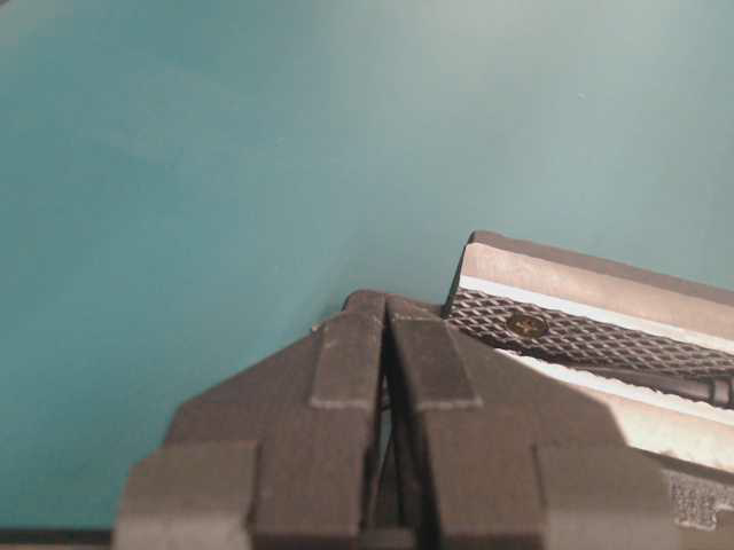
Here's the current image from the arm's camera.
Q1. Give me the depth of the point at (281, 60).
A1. 32.2 cm

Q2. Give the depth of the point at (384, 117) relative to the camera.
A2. 30.7 cm

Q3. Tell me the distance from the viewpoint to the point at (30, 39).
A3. 31.5 cm

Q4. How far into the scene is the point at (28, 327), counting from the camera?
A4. 23.0 cm

